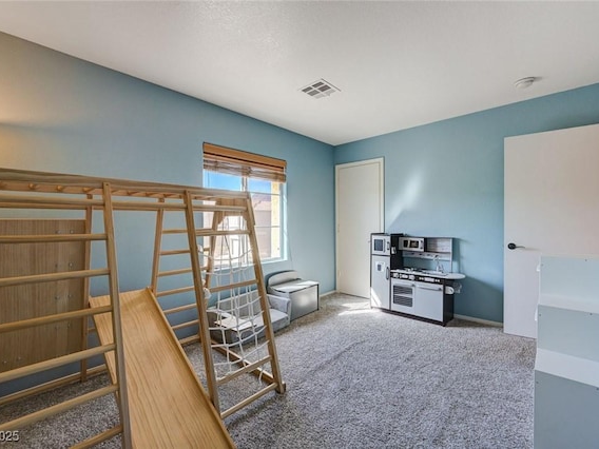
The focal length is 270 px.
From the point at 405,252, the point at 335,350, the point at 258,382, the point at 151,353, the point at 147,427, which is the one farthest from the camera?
the point at 405,252

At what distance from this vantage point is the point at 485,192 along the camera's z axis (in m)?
3.41

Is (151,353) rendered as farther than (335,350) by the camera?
No

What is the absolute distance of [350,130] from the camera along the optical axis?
4073mm

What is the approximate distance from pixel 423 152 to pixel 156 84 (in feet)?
11.3

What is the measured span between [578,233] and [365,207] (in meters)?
2.49

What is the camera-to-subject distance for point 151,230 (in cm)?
264

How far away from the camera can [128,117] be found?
2.48 metres

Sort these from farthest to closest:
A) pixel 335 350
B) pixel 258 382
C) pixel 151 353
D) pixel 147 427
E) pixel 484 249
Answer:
1. pixel 484 249
2. pixel 335 350
3. pixel 258 382
4. pixel 151 353
5. pixel 147 427

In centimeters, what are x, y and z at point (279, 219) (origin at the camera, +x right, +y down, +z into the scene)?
(-30, -7, 409)

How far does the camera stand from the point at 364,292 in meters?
4.54

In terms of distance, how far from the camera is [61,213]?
2.13m

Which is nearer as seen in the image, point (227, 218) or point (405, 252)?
point (227, 218)

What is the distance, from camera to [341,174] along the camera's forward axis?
4796 millimetres

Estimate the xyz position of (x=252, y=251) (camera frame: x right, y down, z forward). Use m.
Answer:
(-0.35, 0.20, 2.01)

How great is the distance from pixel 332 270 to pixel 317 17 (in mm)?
3785

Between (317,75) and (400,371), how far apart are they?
8.99 ft

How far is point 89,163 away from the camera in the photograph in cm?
227

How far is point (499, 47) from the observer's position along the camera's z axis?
211cm

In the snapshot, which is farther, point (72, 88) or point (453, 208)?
point (453, 208)

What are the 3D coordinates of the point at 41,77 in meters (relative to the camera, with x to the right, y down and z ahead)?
(-1.98, -1.13, 2.05)

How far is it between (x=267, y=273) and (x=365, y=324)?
145cm

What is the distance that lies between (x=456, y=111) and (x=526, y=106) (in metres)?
0.70
